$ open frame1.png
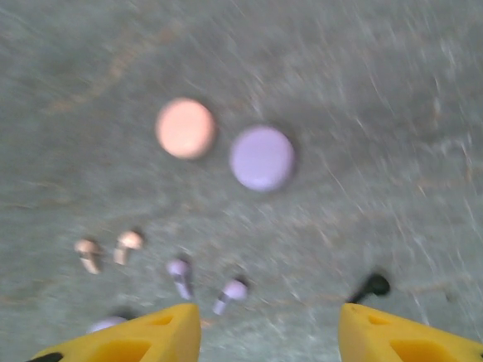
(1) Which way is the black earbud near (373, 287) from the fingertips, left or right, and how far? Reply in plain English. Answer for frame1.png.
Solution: 7.1 cm to the right, approximately.
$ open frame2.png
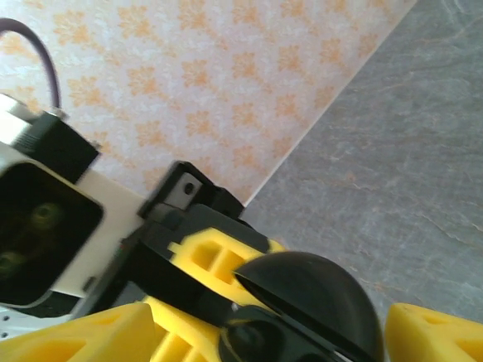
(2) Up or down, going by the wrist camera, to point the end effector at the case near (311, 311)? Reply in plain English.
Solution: In the picture, up.
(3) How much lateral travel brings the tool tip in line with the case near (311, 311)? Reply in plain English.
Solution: About 0.9 cm to the right, I think.
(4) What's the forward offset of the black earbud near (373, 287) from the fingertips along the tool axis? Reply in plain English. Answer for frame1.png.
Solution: 10.3 cm along the approach axis.
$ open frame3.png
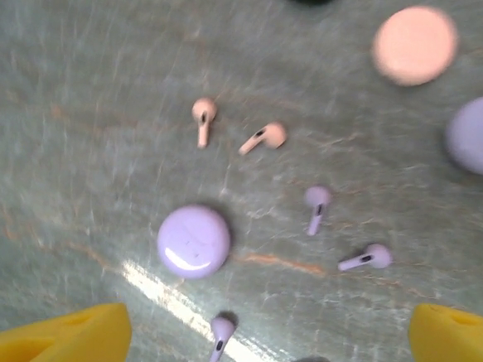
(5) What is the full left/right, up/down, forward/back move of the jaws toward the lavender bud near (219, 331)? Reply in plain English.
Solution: Approximately 3.3 cm to the left, 10.2 cm down and 8.4 cm forward.
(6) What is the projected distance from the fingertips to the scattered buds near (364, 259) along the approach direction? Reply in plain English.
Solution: I'd say 9.8 cm.
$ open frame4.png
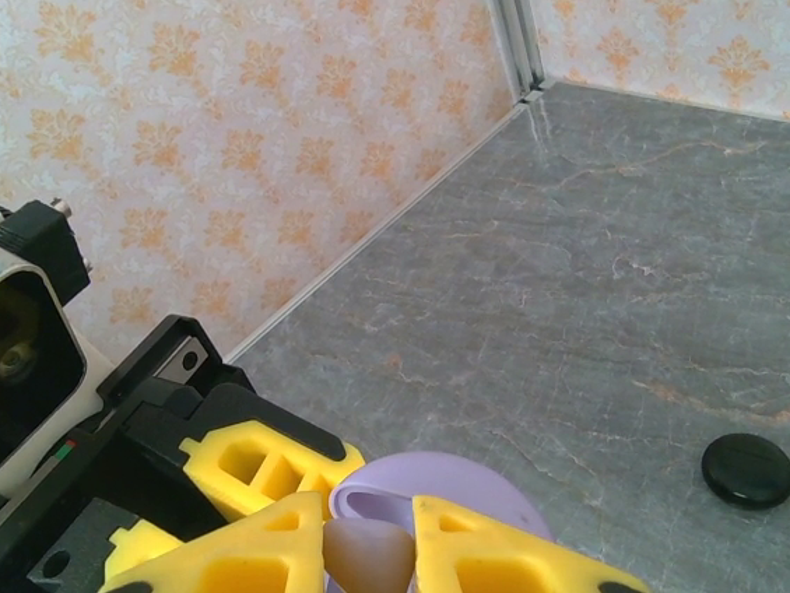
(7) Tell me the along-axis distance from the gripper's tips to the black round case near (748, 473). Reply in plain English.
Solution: Roughly 19.3 cm.
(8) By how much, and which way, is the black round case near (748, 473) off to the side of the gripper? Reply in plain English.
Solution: Estimate: 23.5 cm to the right.
